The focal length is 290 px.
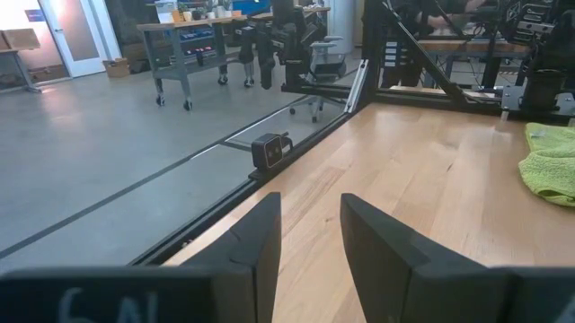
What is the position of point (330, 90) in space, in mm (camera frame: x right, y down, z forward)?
(120, -214, 863)

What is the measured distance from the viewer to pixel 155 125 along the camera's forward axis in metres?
3.204

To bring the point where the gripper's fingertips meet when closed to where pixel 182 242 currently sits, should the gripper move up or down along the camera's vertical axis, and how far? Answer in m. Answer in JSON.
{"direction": "down", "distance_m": 0.080}

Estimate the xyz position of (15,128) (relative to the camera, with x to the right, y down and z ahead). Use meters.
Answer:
(-3.264, -0.399, 3.437)

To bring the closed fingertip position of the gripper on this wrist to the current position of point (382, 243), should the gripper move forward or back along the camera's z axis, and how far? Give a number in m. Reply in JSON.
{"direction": "back", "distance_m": 0.038}

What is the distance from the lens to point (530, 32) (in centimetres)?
46.3

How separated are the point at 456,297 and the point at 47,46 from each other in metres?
6.270

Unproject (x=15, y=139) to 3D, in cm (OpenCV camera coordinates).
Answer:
(-296.7, -24.6, 312.3)

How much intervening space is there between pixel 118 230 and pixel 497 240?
1848 millimetres

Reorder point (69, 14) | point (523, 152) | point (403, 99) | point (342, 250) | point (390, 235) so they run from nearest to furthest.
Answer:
point (390, 235) → point (342, 250) → point (523, 152) → point (403, 99) → point (69, 14)

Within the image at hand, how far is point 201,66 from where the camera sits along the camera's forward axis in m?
4.065

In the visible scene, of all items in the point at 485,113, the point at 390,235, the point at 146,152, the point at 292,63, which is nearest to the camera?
the point at 390,235

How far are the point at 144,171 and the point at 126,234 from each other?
2.434 ft

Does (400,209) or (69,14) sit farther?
(69,14)

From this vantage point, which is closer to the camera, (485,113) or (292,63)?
(485,113)

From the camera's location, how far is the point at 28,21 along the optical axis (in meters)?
4.347

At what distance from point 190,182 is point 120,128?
65.45 inches

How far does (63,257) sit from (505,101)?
1978mm

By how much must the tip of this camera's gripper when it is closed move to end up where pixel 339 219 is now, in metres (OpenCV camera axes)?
(0.052, 0.054, 0.261)

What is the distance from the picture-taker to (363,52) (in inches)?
29.35

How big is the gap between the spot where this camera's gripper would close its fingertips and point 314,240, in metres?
0.243

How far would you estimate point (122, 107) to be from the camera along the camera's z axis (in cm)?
395.4

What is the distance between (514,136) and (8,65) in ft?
20.609

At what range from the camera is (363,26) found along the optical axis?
0.723m

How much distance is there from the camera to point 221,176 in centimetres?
215.0

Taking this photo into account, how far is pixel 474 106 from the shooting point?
2.180ft

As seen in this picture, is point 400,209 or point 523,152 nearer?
point 400,209
